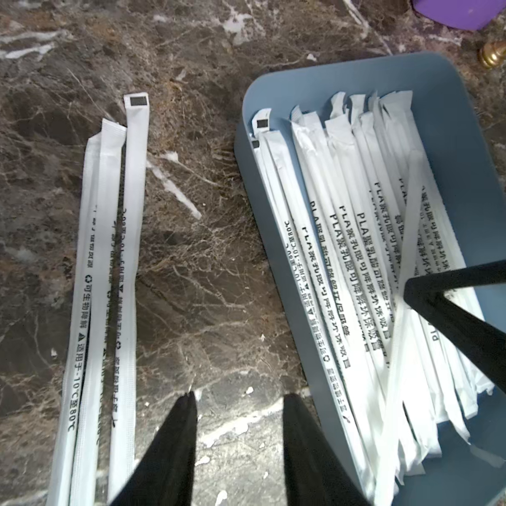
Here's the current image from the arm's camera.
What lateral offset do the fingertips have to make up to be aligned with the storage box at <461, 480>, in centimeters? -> It comes to 14.7 centimeters to the right.
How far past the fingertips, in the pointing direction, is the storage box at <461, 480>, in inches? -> Still 1.4 inches.
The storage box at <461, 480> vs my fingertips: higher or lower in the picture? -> The storage box at <461, 480> is lower in the picture.
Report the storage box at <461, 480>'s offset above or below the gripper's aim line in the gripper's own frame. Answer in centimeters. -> You'd move 12.0 centimeters down.
